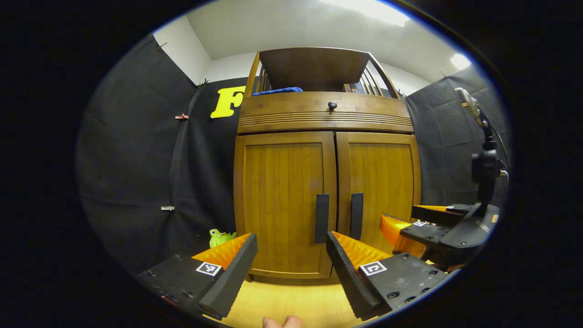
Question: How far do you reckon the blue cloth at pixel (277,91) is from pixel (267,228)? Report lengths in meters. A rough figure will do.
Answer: Around 0.52 m.

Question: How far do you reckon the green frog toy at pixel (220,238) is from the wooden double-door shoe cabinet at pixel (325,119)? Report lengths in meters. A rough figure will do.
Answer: Around 0.62 m.

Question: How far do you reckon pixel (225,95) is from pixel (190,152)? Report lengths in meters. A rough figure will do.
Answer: Around 0.57 m.

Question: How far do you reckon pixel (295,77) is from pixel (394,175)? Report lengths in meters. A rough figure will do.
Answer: Around 0.83 m.

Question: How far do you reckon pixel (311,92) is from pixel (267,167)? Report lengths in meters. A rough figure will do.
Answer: Around 0.31 m.

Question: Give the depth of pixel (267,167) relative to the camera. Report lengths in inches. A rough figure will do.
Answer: Looks like 15 in.

